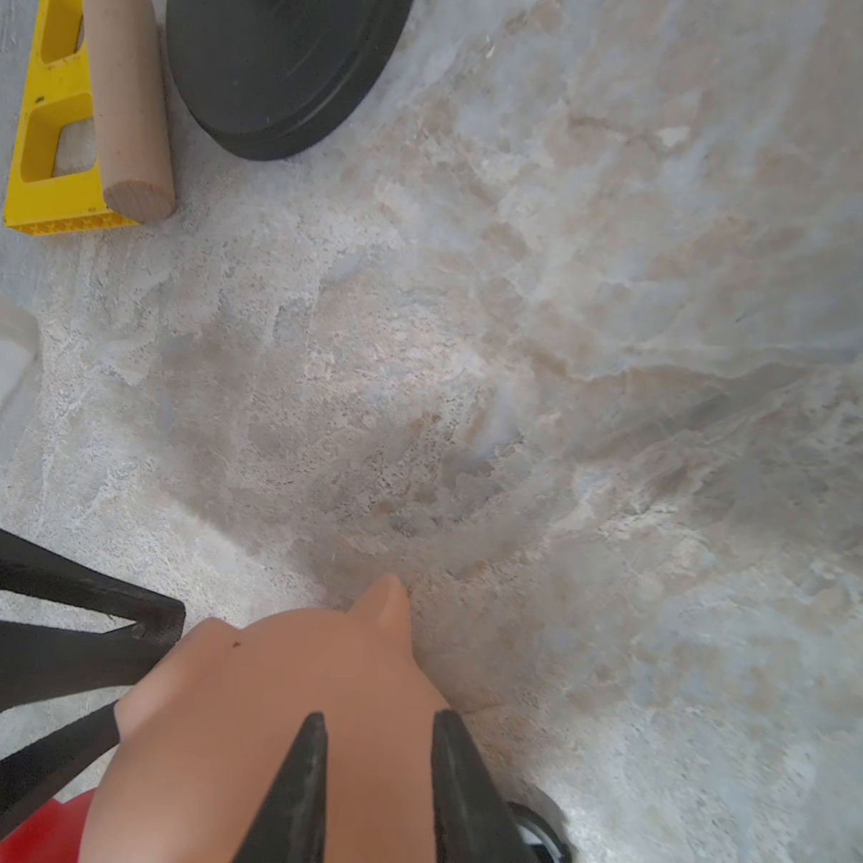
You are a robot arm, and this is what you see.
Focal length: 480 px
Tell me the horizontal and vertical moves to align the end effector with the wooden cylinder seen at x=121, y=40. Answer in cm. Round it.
left by 12 cm and up by 15 cm

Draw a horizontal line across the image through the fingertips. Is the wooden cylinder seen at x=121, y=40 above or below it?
above

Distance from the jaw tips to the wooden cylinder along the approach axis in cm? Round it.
21 cm

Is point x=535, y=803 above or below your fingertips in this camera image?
below

